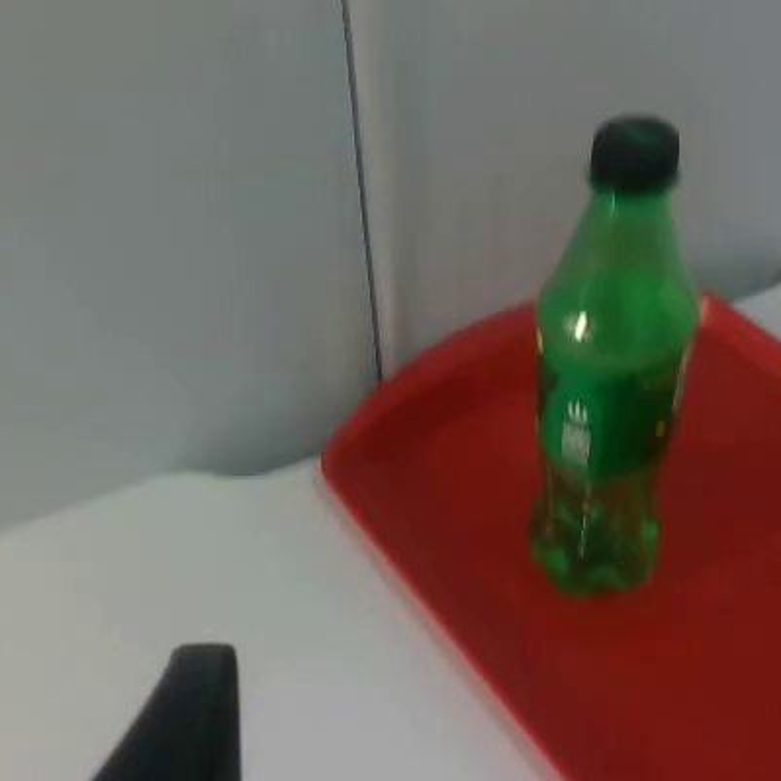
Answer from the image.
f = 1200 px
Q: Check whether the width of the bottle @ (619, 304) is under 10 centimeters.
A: yes
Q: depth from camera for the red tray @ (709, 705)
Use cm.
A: 52 centimeters
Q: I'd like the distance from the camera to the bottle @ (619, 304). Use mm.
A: 445 millimeters
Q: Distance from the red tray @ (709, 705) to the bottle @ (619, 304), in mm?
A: 189 millimeters
